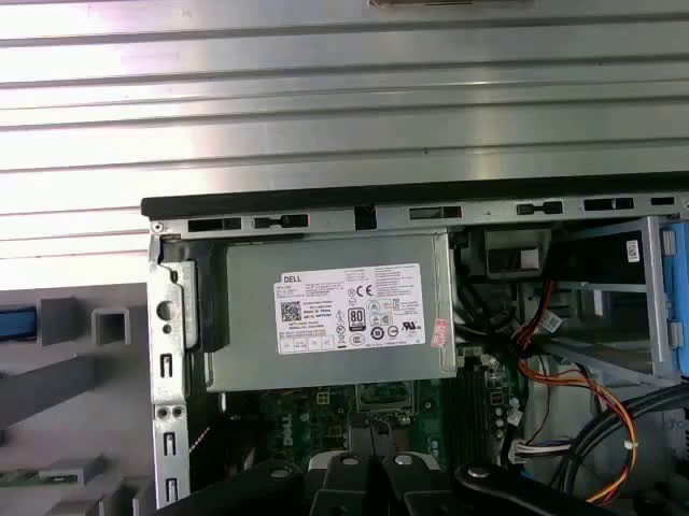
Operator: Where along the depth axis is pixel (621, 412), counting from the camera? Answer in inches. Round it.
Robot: ~11 inches
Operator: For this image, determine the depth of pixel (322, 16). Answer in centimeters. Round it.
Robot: ~39 centimeters
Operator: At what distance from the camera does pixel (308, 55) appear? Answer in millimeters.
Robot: ~386 millimeters
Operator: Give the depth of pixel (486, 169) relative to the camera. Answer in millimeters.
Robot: ~388 millimeters
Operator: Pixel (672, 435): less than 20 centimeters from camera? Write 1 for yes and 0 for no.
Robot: 0
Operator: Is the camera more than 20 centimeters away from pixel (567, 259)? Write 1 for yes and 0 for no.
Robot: 1
